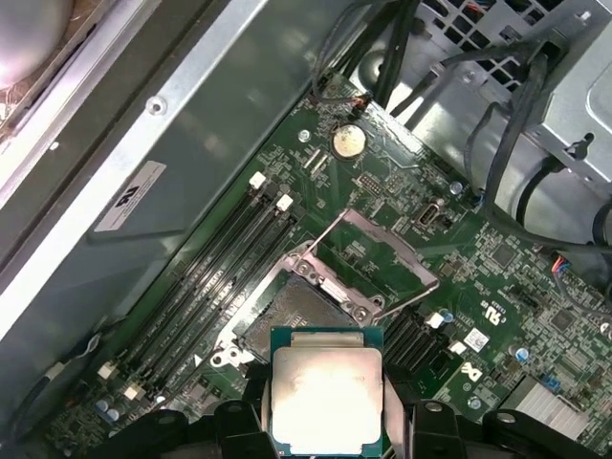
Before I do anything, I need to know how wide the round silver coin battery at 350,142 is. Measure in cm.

2.1cm

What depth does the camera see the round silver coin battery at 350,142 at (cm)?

23.4cm

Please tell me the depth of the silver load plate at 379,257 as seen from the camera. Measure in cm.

24.4cm

